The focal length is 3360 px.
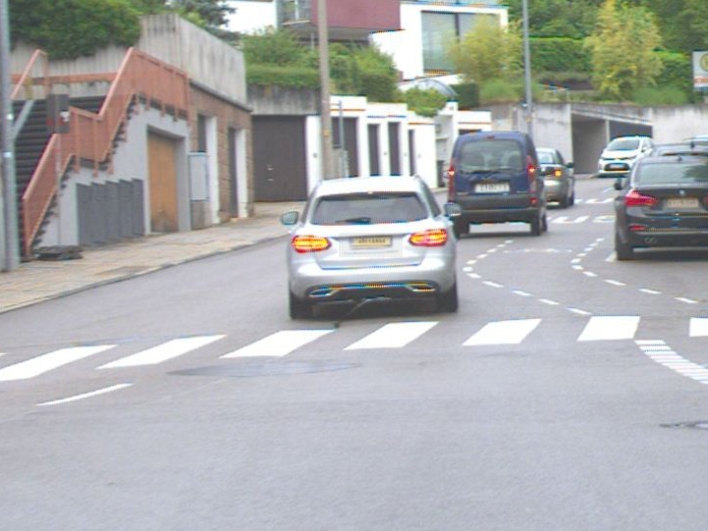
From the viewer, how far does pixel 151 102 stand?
204 ft

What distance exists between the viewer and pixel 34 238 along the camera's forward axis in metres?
51.6

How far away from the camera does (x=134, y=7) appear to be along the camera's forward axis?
69553 millimetres

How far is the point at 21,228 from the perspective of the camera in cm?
5166

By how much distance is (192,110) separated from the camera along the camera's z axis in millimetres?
66684

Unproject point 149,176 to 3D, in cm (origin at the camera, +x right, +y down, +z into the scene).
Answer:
(-372, -162, 6161)

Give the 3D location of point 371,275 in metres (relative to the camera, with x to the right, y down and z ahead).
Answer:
(0.18, 0.10, 34.14)

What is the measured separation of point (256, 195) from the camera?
74214 mm

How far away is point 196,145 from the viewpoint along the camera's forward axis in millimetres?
68542

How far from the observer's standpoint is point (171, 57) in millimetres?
64487

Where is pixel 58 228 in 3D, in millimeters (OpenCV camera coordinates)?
(-4694, -589, 53951)

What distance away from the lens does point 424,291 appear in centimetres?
3440
